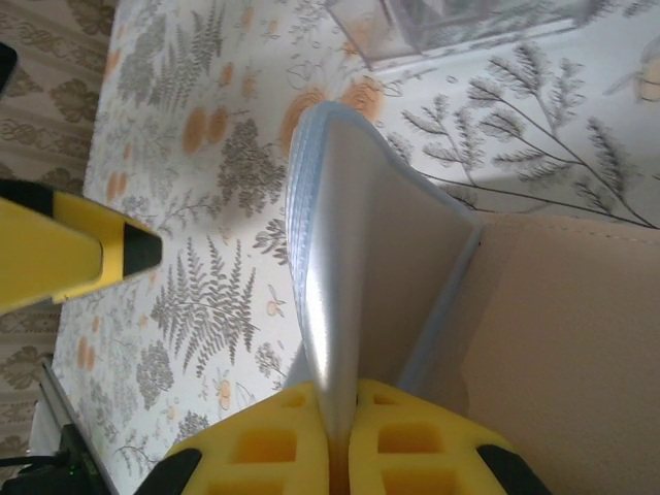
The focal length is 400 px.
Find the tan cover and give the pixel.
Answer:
[567,340]

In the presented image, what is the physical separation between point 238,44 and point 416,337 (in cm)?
27.4

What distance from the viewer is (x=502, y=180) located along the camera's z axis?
14.1 centimetres

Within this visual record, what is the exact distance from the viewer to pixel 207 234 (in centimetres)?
29.3

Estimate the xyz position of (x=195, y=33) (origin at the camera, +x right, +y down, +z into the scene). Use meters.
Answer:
(-0.124, -0.193, 0.360)

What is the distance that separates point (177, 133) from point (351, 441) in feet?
1.15

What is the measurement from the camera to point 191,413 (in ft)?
0.91

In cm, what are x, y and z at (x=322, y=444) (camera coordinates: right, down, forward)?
(-0.2, 3.1, 6.4)

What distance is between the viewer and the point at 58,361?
1.863 ft

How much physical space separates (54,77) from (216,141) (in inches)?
19.05

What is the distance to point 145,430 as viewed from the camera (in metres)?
0.33

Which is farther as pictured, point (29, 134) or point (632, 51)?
point (29, 134)

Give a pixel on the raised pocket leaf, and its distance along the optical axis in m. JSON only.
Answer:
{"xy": [345, 268], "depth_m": 0.070}

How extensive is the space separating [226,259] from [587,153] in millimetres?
212

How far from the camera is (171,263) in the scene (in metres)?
0.33

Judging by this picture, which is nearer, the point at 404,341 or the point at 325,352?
the point at 325,352

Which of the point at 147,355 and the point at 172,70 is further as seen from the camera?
the point at 172,70

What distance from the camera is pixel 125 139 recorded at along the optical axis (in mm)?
474

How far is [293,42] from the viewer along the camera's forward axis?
24.6 cm
